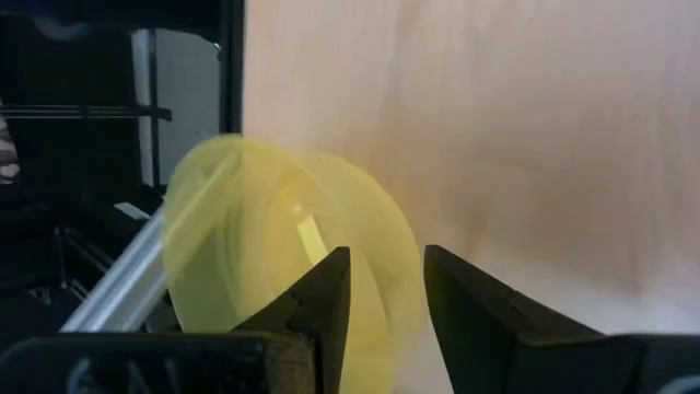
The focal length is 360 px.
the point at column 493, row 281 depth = 3.1 inches
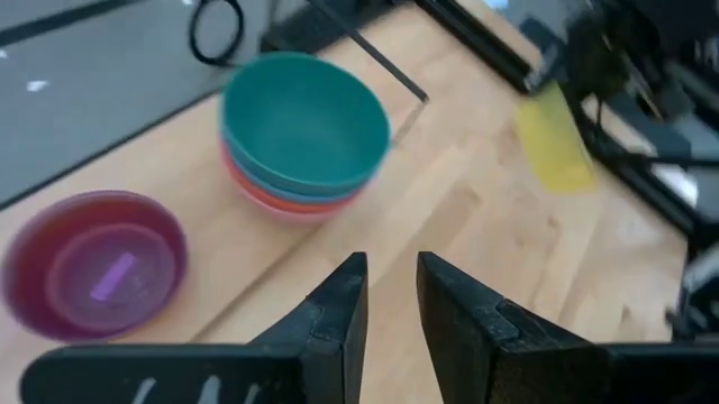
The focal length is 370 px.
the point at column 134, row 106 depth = 52.3 inches
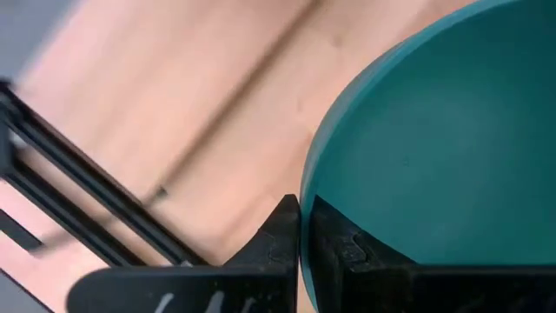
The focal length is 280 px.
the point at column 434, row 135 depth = 4.7 inches
